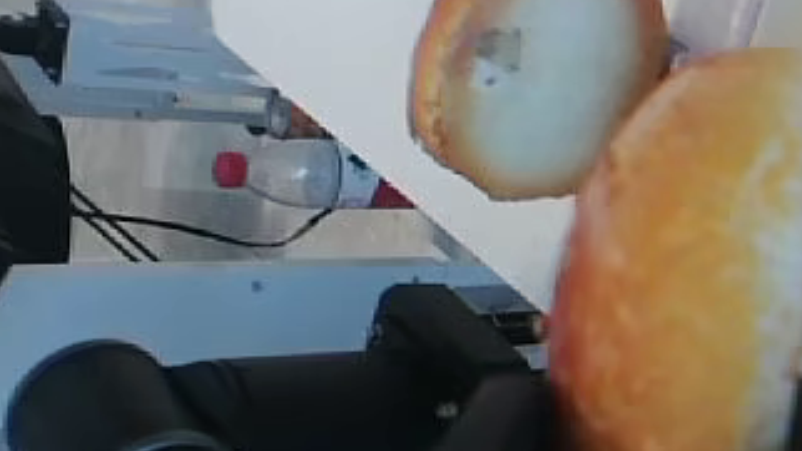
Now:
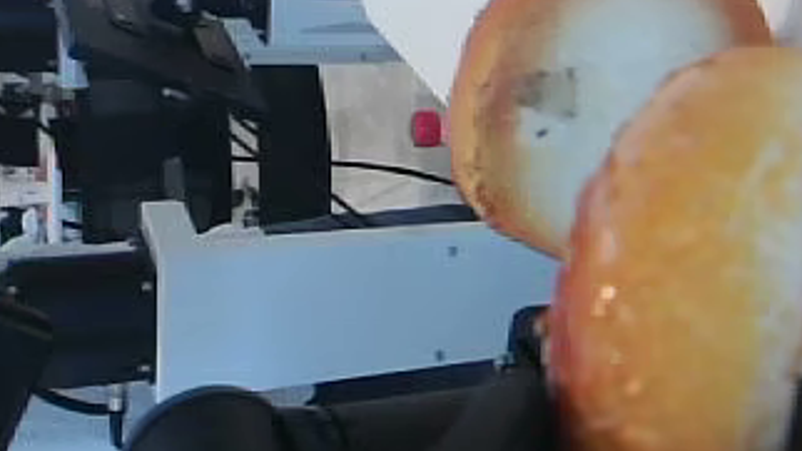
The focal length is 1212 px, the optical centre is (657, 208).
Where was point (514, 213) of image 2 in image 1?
[463, 145]
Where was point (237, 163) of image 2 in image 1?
out of view
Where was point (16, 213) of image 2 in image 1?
out of view
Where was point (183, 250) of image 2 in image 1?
out of view
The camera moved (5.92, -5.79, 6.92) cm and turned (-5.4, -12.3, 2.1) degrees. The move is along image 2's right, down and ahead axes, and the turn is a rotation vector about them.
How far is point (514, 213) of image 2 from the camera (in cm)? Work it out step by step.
Same point in image 1: (463, 145)
Lens distortion: small
With the camera's turn undone = (463, 145) rotated by (5.4, 12.3, -2.1) degrees = (720, 33)
Parallax in x = 720 - 514 = 206 px
Pixels from centre = 720 - 657 = 63 px
Depth = (focal length * move right - pixels from centre * move ahead) / parallax = (1212 * 5.92 - 63 * 6.92) / 206 = (7175.04 - 435.96) / 206 = 6739.08 / 206 = 32.7 cm
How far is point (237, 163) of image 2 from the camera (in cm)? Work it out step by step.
Same point in image 1: out of view, so can't triangulate
Depth: about 249.6 cm
